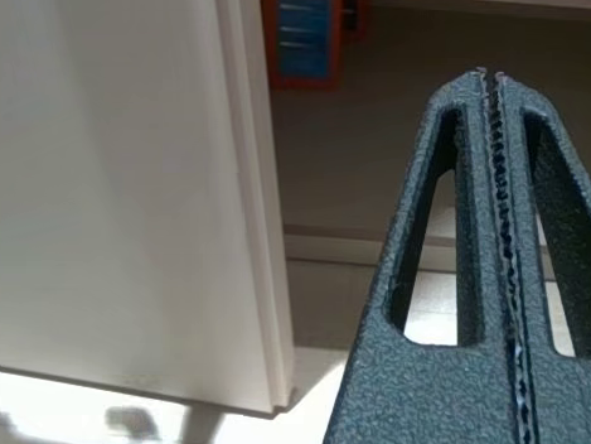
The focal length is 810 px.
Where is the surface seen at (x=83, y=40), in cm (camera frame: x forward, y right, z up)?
(59.8, -15.0, 13.1)

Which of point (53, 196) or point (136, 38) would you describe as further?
point (53, 196)

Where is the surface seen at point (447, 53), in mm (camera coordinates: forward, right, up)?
(1224, 234, 261)

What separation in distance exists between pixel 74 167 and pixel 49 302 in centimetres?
21.0

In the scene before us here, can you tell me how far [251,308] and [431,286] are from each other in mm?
312

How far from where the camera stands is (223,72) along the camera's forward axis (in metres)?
0.590

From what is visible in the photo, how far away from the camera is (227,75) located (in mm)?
590

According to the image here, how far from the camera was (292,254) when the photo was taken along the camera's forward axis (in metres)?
1.040

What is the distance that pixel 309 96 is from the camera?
1179 mm

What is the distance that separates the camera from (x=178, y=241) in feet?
2.416

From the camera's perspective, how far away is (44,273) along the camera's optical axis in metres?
0.822

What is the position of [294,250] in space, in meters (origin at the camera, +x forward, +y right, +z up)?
(1.037, 0.000, -0.032)

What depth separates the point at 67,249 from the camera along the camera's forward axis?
2.579 feet

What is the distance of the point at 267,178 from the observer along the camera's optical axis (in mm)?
683

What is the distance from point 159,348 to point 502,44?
0.708 metres

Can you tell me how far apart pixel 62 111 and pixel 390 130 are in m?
0.569

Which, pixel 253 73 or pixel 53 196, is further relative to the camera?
pixel 53 196

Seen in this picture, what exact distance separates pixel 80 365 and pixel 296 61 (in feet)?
1.683

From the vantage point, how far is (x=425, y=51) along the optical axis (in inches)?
48.46

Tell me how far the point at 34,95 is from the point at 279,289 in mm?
277
